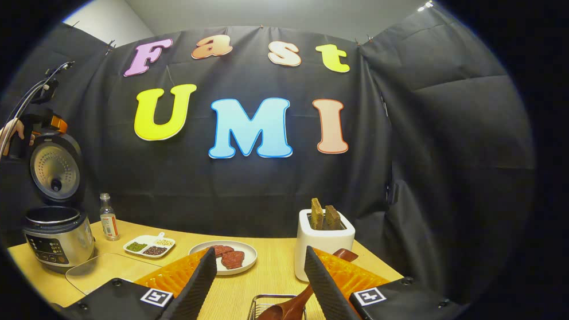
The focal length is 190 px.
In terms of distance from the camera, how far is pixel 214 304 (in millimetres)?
227

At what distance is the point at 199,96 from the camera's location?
28.93 inches

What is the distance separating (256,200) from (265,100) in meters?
0.512

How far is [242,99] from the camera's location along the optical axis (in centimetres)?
78.3

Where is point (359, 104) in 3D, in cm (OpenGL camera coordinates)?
(42.9, 36.1, -93.8)

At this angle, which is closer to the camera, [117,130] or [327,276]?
[327,276]

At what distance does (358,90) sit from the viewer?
3.159 ft

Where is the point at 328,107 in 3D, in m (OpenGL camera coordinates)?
(0.226, 0.302, -0.881)

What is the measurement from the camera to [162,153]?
668mm

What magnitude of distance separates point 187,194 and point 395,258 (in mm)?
1018

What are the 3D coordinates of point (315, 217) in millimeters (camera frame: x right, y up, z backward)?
(72, -145, -392)

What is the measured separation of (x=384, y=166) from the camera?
85.4cm

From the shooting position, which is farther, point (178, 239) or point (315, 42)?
point (315, 42)

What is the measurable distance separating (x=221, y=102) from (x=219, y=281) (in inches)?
30.14

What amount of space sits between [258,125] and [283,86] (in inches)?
10.85

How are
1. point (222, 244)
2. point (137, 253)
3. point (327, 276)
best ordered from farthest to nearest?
1. point (222, 244)
2. point (137, 253)
3. point (327, 276)

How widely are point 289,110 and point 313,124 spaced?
0.441 ft

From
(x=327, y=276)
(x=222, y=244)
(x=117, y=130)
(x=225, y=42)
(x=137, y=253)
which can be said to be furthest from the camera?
(x=225, y=42)

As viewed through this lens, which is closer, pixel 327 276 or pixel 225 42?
pixel 327 276

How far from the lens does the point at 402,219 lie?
0.691 meters

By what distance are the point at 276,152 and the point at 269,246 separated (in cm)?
42.8

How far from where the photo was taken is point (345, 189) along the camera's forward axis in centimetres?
83.9

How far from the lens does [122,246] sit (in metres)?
0.354
